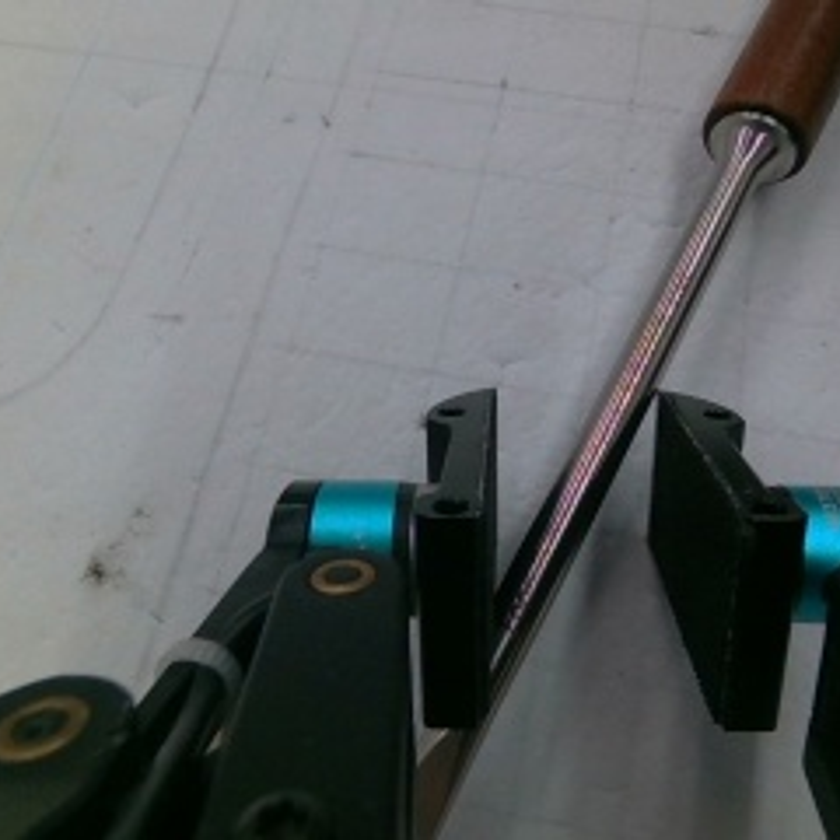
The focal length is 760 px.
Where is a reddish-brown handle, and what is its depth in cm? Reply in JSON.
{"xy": [785, 82], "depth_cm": 11.6}
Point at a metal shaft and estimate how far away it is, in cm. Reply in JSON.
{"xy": [754, 148], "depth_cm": 11.6}
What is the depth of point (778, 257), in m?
0.13
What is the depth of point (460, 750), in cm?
8.2
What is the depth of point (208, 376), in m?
0.12
